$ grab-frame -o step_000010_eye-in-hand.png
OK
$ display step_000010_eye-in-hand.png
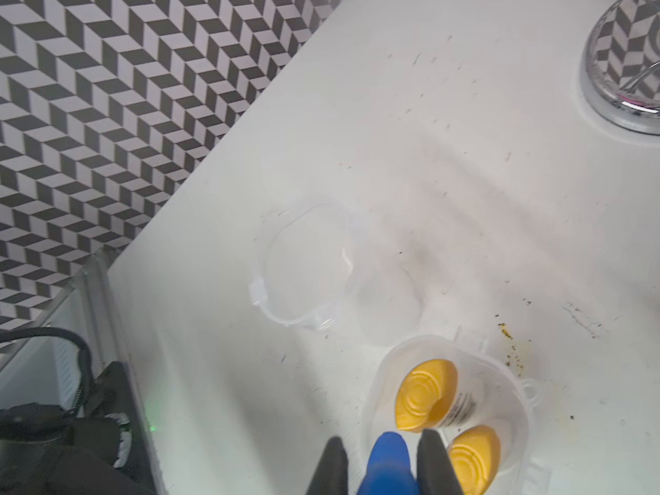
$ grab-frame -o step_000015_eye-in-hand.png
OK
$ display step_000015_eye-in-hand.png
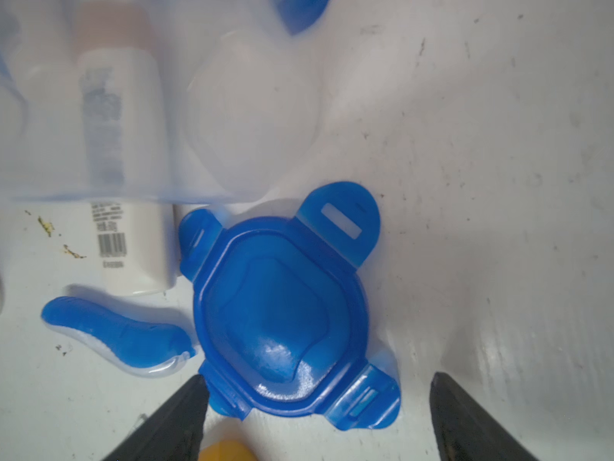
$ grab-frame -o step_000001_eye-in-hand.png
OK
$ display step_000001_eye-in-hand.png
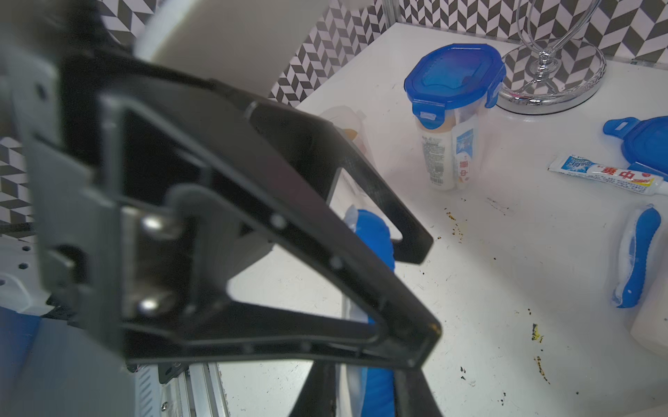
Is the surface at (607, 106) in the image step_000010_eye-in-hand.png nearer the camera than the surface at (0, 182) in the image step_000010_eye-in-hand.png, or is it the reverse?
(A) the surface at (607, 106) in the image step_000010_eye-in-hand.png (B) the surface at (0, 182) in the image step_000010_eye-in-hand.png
A
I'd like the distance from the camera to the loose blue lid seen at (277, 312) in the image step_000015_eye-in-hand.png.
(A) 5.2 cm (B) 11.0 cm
B
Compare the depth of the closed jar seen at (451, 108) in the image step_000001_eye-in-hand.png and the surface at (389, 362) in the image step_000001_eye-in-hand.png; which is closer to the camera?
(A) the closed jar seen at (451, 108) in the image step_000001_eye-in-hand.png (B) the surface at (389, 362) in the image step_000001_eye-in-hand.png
B
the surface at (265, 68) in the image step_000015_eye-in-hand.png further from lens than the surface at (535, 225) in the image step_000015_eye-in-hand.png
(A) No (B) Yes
B
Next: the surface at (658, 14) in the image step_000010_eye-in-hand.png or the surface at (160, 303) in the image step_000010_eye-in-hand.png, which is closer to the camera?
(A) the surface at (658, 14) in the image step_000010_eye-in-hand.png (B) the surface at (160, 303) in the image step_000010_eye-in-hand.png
A
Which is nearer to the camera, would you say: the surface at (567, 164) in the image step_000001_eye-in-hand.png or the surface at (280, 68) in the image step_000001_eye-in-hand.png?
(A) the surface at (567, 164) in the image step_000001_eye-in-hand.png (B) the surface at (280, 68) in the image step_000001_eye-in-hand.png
B
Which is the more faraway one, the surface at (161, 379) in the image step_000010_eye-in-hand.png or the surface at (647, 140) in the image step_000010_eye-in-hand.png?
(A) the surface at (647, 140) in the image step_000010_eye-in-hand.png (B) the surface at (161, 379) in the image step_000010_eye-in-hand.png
B
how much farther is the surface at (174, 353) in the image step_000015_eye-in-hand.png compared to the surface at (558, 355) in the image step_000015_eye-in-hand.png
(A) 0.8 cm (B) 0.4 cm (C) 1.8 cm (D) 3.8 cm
D
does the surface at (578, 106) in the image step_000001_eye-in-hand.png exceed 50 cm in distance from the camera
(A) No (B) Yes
A
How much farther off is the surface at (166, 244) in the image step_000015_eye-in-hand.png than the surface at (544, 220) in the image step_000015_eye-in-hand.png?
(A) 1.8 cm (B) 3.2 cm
B
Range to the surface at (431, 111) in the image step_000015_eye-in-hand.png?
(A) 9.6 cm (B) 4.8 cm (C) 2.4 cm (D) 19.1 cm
A
